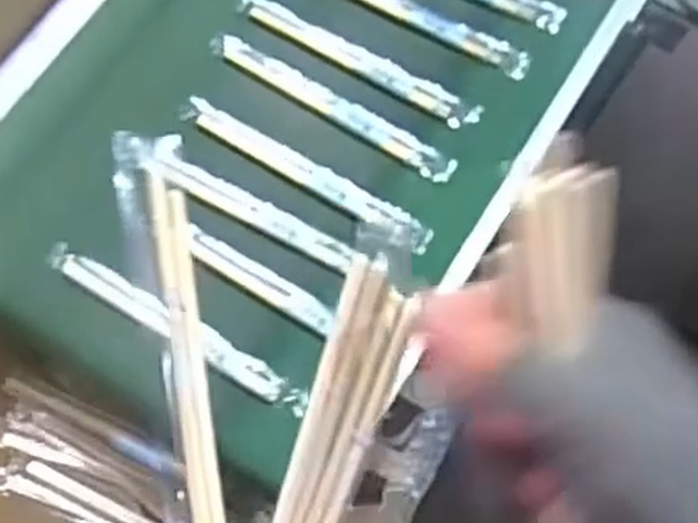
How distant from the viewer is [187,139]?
76.1cm

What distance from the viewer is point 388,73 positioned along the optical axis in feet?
2.640

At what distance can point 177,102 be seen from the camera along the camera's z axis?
0.767m

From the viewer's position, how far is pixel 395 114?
795 millimetres

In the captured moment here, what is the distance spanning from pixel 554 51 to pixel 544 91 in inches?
1.72

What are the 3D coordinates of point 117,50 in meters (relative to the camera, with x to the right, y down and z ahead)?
(-0.193, -0.175, 0.773)

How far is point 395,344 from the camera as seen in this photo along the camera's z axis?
317 mm

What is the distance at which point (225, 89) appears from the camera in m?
0.784

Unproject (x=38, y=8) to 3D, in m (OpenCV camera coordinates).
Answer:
(-0.258, -0.210, 0.770)

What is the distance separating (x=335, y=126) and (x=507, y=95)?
0.483 feet

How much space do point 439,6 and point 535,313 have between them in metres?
0.590

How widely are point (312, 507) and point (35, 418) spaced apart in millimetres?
508

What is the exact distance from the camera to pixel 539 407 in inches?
11.93

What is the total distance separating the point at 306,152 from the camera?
2.569 feet

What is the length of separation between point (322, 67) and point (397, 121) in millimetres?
79

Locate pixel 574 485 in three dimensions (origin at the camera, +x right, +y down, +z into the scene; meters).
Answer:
(0.070, 0.070, 0.302)

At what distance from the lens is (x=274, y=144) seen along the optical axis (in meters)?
0.768

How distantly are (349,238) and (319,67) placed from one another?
15.8 centimetres
